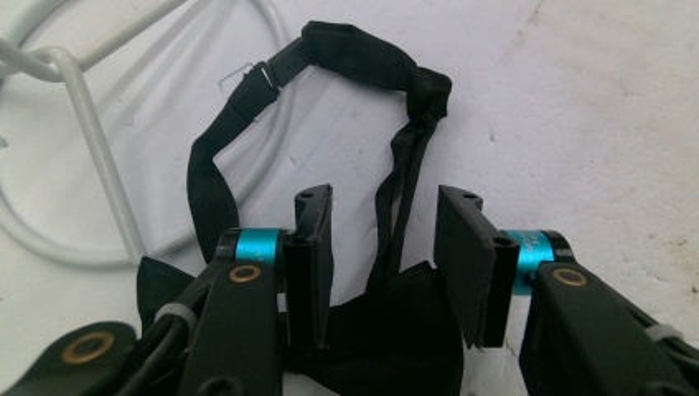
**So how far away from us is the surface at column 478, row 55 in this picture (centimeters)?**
13.4

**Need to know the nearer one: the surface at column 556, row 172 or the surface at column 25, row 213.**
surface at column 556, row 172

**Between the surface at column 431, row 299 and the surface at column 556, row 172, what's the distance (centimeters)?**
6.8

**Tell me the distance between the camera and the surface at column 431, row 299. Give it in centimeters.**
9.0

